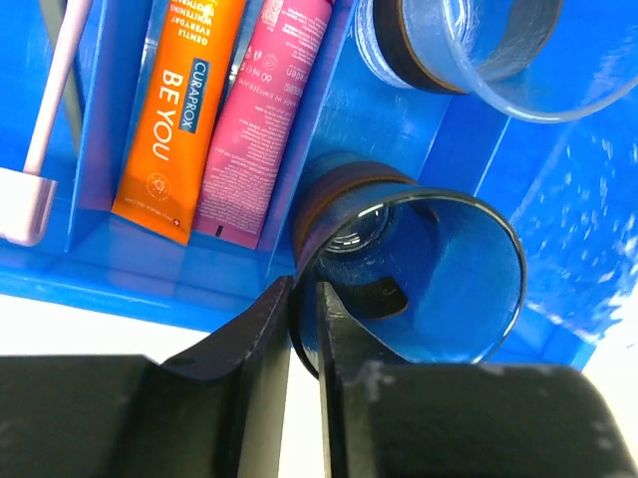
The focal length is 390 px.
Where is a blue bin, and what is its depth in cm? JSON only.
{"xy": [440, 136], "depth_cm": 22.5}
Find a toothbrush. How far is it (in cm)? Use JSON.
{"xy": [27, 194], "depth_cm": 14.2}
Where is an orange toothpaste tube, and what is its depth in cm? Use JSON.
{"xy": [160, 183], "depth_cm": 19.0}
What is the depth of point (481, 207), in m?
0.12
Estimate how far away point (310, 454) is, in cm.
30.8
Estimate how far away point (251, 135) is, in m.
0.18
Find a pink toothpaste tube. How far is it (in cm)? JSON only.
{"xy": [249, 141], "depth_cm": 18.6}
